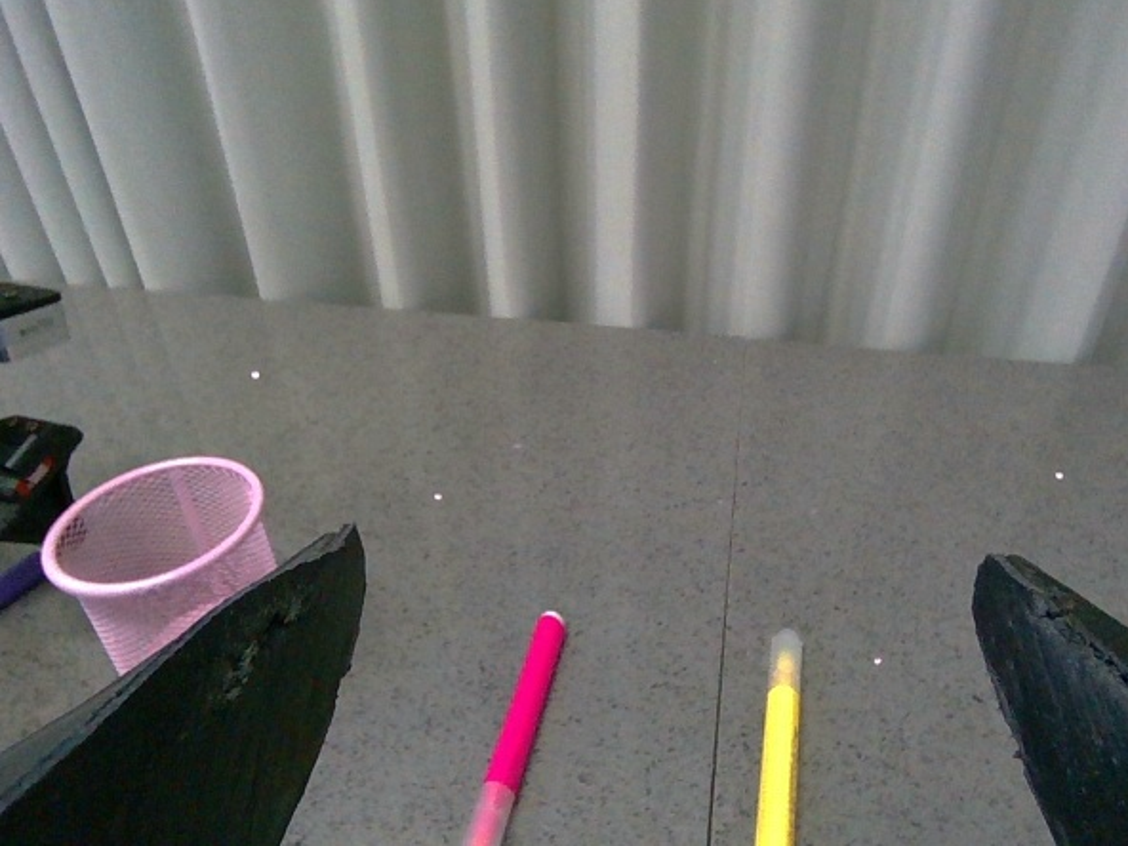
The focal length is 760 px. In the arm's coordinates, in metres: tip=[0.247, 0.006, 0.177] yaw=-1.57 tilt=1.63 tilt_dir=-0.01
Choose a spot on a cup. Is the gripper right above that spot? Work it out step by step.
Cup: at (153, 551)
Spot straight below the gripper: below the picture
Offset right in the picture ≈ -0.241 m
Offset up in the picture ≈ 0.223 m
Picture right, in the arm's axes = (cos(yaw), sin(yaw)) = (cos(-1.57), sin(-1.57)) = (0.001, -1.000)
Picture up, in the arm's axes = (-sin(yaw), cos(yaw)) = (1.000, 0.001)
Move = offset right * picture right + offset up * picture up = -0.241 * (0.001, -1.000) + 0.223 * (1.000, 0.001) = (0.223, 0.241) m
Goal = tip + move = (0.247, 0.006) + (0.223, 0.241) = (0.470, 0.247) m
Length of the move = sqrt(0.223^2 + 0.241^2) = 0.328 m
Lined up (within 0.02 m)? 0.328 >= 0.02, so no
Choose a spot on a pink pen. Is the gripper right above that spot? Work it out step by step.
Pink pen: at (519, 705)
Spot straight below the gripper: below the picture
Offset right in the picture ≈ -0.056 m
Offset up in the picture ≈ 0.171 m
Picture right, in the arm's axes = (cos(yaw), sin(yaw)) = (cos(-1.57), sin(-1.57)) = (0.001, -1.000)
Picture up, in the arm's axes = (-sin(yaw), cos(yaw)) = (1.000, 0.001)
Move = offset right * picture right + offset up * picture up = -0.056 * (0.001, -1.000) + 0.171 * (1.000, 0.001) = (0.171, 0.056) m
Goal = tip + move = (0.247, 0.006) + (0.171, 0.056) = (0.418, 0.062) m
Length of the move = sqrt(0.171^2 + 0.056^2) = 0.180 m
Lined up (within 0.02 m)? 0.180 >= 0.02, so no
